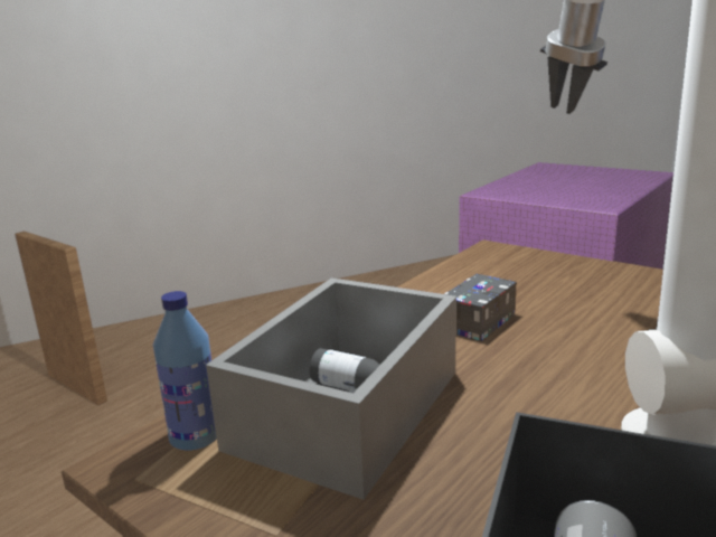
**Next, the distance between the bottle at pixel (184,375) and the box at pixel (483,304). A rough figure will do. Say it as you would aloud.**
nineteen inches

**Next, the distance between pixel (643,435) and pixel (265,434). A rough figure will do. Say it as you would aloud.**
fifteen inches

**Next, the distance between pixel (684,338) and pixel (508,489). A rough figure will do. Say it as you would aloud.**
ten inches

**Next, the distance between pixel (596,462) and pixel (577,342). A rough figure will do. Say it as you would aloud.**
seventeen inches

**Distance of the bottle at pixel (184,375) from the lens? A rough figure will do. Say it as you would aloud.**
twenty-nine inches

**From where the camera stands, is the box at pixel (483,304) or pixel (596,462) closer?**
pixel (596,462)

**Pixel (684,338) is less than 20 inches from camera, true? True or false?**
false

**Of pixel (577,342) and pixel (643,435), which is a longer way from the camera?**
pixel (577,342)

